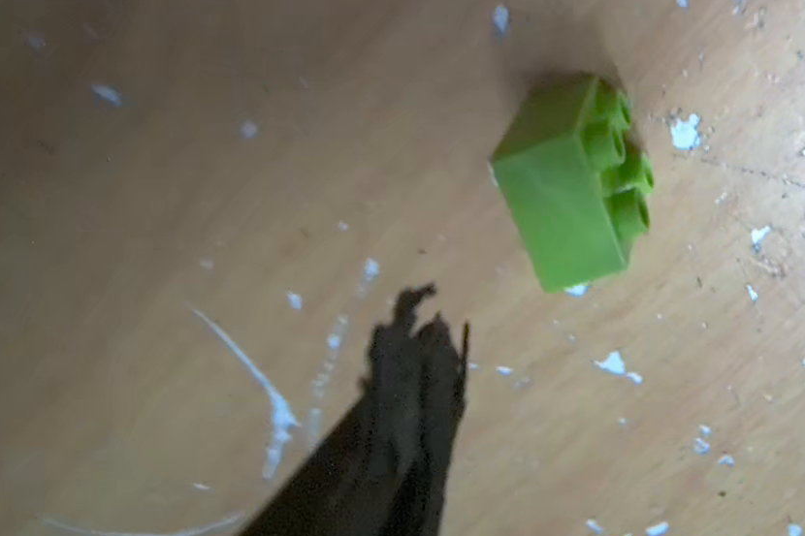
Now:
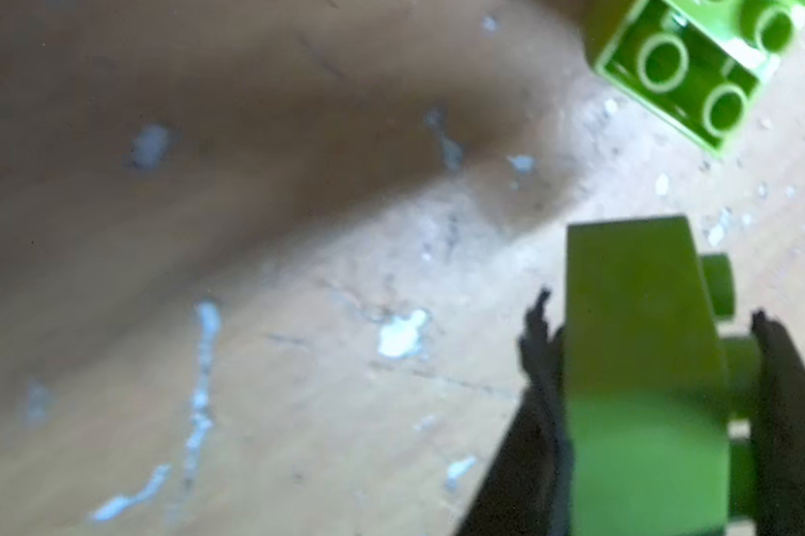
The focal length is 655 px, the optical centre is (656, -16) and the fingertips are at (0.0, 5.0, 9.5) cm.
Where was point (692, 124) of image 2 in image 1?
out of view
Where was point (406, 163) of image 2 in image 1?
[651, 6]
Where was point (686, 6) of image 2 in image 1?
out of view
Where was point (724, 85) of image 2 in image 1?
out of view
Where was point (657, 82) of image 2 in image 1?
out of view
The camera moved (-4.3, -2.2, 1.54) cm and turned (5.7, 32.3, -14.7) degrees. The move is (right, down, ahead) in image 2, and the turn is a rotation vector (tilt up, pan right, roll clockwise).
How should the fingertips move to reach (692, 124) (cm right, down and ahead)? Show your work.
Match in image 1: out of view, so can't triangulate
Estimated depth ≈ 11.8 cm
Right of the camera = (x − centre x) × depth ÷ focal length = (692 − 656) × 11.8 ÷ 655 = 0.6 cm
Down from the camera = (y − centre y) × depth ÷ focal length = (124 − (-16)) × 11.8 ÷ 655 = 2.5 cm
Offset = (right, down, depth) − fingertips = (0.6, 2.5, 11.8) − (0.0, 5.0, 9.5) = (0.6, -2.5, 2.3) cm
Between the fingers? no
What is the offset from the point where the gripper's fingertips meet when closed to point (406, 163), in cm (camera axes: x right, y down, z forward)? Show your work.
Match in image 1: (651, 6)
Lens distortion: small
With the camera's turn undone = (651, 6) rotated by (-5.7, -32.3, 14.7) degrees = (221, 26)
Shift in x = 221 − 406 = -185 px
Pixels from centre = 221 − 656 = -435 px
Depth = (focal length × move right − pixels from centre × move ahead) ÷ shift = (655 × (-4.3) − (-435) × 1.54) ÷ (-185) = (-2816.5 − (-669.9)) ÷ (-185) = -2146.6 ÷ (-185) = 11.6 cm
Right of the camera ≈ -4.4 cm
Down from the camera ≈ 3.0 cm
Offset = (right, down, depth) − fingertips = (-4.4, 3.0, 11.6) − (0.0, 5.0, 9.5) = (-4.4, -2.0, 2.1) cm
Between the fingers? no
